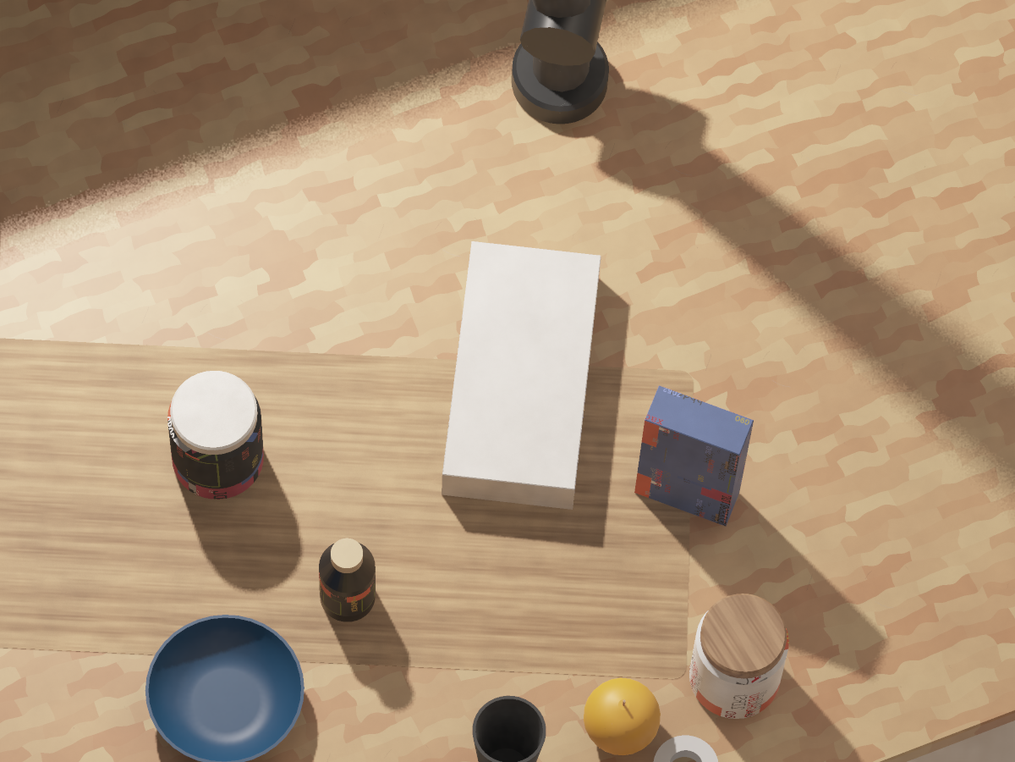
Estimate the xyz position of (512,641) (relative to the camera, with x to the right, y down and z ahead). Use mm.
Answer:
(5, 246, 4147)

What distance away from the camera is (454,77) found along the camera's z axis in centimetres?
438.9

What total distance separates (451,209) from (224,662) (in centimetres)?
52.4

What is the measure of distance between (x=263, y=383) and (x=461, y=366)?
0.650ft

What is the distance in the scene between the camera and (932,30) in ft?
14.518

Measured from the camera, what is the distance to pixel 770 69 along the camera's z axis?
14.442ft

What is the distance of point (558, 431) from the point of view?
417.9 cm

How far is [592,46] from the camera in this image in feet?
13.855

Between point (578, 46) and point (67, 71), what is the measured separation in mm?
532

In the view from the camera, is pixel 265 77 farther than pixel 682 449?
Yes

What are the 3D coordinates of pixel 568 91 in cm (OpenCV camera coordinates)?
(6.1, -28.8, 434.7)

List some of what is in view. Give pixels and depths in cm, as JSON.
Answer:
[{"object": "box", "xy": [521, 375], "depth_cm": 420.2}, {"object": "jar", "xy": [738, 656], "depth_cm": 401.9}]

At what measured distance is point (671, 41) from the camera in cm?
441.2

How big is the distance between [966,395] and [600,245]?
38.8cm

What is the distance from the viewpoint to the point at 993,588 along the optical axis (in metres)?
4.182

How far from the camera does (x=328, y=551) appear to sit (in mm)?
4086

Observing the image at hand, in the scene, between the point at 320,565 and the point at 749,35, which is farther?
the point at 749,35
